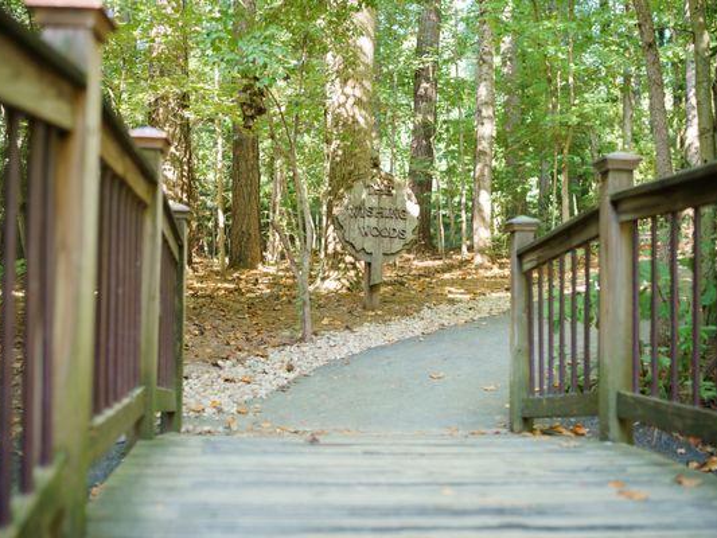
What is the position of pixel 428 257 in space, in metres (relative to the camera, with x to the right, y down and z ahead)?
(1.85, -0.30, 19.91)

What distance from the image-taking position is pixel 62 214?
1.81m

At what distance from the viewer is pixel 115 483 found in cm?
239

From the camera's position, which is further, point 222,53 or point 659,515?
point 222,53

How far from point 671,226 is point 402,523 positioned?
1.70 metres

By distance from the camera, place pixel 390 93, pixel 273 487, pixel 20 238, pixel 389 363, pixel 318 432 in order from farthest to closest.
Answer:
1. pixel 390 93
2. pixel 20 238
3. pixel 389 363
4. pixel 318 432
5. pixel 273 487

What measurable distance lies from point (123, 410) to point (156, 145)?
1.25 meters

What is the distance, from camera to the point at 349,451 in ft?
10.0

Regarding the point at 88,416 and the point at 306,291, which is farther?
the point at 306,291

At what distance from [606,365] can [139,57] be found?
887 centimetres

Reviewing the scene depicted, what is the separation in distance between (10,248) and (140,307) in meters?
1.43

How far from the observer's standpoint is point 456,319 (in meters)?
10.6

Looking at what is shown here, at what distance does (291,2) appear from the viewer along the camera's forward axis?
862 cm

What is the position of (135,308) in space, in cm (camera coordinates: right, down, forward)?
(-89, 16, 298)

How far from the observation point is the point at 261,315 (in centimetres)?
1046

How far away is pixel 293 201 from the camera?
80.0 ft

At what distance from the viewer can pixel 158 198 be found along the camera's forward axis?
329cm

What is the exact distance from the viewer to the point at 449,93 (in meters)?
19.8

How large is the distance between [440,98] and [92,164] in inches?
796

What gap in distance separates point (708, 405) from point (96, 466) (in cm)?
447

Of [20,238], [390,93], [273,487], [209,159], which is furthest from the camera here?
[209,159]

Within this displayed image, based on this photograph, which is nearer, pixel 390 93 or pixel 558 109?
pixel 558 109

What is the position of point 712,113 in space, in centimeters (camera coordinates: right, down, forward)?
(312, -137, 668)
